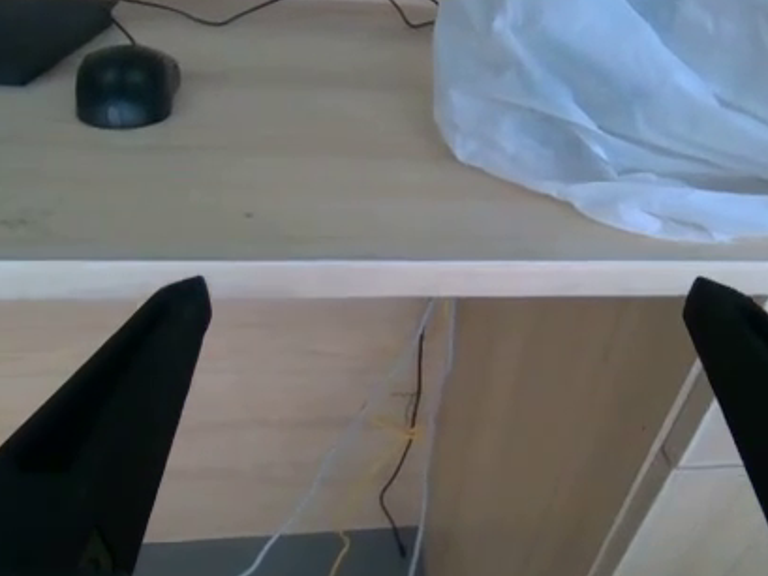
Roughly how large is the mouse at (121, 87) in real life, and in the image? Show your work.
Real size: about 5.4 cm
Edges: (76, 87), (177, 87)
Apparent size = 177 - 76 = 101 px
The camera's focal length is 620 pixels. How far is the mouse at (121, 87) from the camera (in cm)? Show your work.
Distance = focal length * real size / apparent size = 620 * 5.4 / 101 = 33.1 cm
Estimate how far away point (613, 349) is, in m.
0.426
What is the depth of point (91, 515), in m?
0.080
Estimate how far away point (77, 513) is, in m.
0.076
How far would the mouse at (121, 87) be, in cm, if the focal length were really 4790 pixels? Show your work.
Distance = focal length * real size / apparent size = 4790 * 5.4 / 101 = 256.1 cm
